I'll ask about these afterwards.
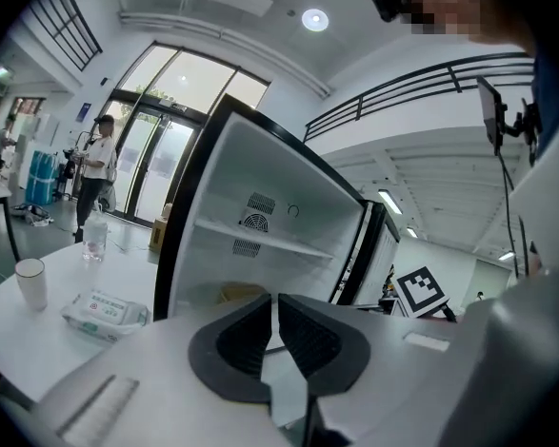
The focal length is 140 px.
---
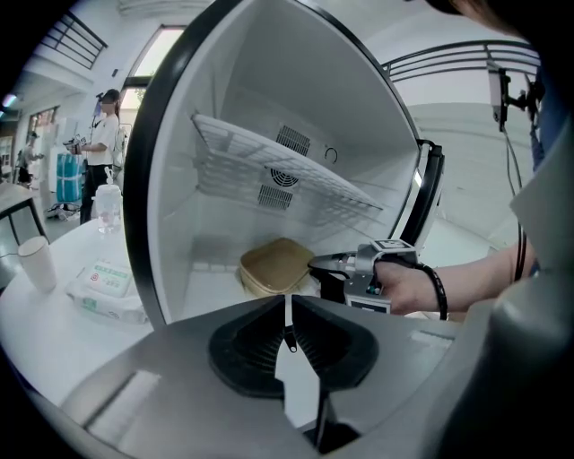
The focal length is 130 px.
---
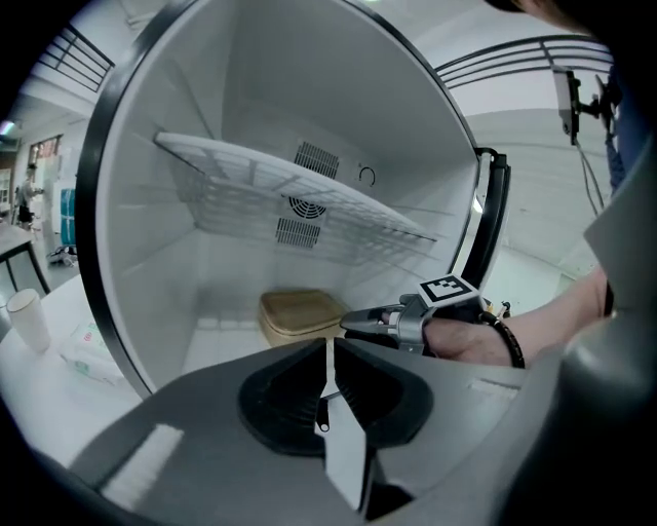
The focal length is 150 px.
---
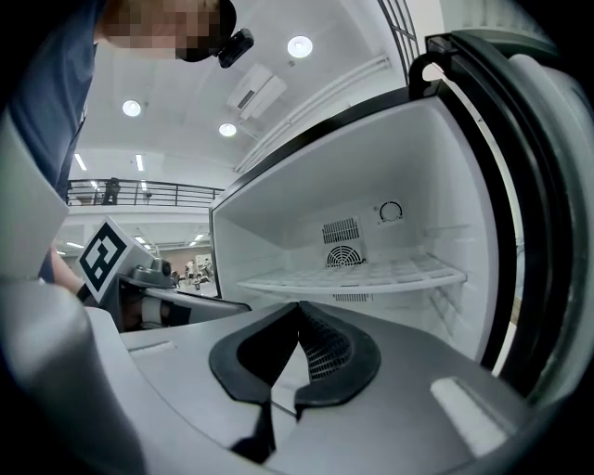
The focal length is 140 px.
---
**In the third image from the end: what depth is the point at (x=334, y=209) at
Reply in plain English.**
The point at (x=334, y=209) appears at a camera distance of 0.39 m.

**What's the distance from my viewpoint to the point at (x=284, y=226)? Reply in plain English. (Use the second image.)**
The point at (x=284, y=226) is at a depth of 0.38 m.

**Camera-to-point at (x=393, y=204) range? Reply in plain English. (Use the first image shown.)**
The point at (x=393, y=204) is at a depth of 2.59 m.

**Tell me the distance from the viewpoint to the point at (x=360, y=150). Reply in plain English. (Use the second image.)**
The range from the camera to the point at (x=360, y=150) is 0.31 m.

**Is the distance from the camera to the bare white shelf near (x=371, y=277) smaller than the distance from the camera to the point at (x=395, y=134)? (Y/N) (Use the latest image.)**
N

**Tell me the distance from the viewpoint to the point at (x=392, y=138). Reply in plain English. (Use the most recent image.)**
The point at (x=392, y=138) is at a depth of 0.11 m.

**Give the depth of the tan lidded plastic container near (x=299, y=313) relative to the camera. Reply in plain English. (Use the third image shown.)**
The tan lidded plastic container near (x=299, y=313) has a depth from the camera of 0.26 m.

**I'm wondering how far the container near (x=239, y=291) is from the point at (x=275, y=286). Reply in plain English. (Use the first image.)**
The Euclidean distance from the point at (x=275, y=286) to the container near (x=239, y=291) measures 0.18 m.

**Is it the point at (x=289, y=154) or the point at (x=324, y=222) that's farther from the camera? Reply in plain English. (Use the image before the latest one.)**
From the camera's viewpoint, the farther of the point at (x=289, y=154) and the point at (x=324, y=222) is the point at (x=324, y=222).

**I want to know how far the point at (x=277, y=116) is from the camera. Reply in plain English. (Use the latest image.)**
Relative to the camera, the point at (x=277, y=116) sits at a depth of 3.52 m.

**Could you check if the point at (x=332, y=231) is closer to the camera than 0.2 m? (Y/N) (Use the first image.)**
N

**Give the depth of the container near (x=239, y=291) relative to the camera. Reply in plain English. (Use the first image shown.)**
From where the picture was taken, the container near (x=239, y=291) is about 0.38 m away.

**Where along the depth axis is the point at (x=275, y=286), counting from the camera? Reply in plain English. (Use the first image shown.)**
In camera coordinates, the point at (x=275, y=286) has a depth of 0.52 m.

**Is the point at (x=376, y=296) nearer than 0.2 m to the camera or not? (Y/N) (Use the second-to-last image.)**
N

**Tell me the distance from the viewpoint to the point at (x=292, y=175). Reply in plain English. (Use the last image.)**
The image puts the point at (x=292, y=175) at a depth of 0.18 m.

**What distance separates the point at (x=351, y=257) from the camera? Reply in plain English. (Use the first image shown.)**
From the lens, the point at (x=351, y=257) is about 0.36 m away.

